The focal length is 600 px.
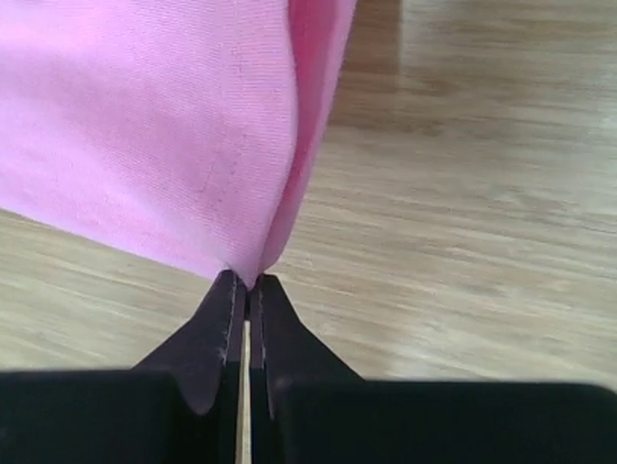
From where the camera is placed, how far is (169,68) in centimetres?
18.1

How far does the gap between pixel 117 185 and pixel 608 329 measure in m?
0.17

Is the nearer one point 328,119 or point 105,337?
point 328,119

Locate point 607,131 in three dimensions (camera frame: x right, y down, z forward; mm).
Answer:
(73, -25, 151)

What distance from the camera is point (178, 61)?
0.584 ft

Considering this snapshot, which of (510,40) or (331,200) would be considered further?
(331,200)

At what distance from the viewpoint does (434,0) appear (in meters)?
0.15

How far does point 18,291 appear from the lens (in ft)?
0.96

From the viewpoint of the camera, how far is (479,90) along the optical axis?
0.16m

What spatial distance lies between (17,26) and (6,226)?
10.7 centimetres

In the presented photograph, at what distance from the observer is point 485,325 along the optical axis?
0.648ft

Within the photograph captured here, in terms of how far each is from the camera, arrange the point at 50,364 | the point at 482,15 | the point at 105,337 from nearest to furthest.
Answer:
the point at 482,15, the point at 105,337, the point at 50,364

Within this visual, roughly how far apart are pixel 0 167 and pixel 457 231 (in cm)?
18.3

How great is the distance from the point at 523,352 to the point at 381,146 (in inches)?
3.26

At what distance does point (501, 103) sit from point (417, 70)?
0.076 feet

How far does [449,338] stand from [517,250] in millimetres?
43

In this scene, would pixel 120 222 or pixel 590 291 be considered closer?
pixel 590 291

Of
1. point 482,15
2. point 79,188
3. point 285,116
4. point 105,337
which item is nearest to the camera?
point 482,15

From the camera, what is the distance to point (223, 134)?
0.599 ft

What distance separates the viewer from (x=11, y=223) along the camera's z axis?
263 mm

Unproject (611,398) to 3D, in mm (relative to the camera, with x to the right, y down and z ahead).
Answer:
(18, 10, 37)

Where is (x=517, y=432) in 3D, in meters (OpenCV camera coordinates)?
(0.012, 0.011, 0.034)

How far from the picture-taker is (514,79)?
152mm
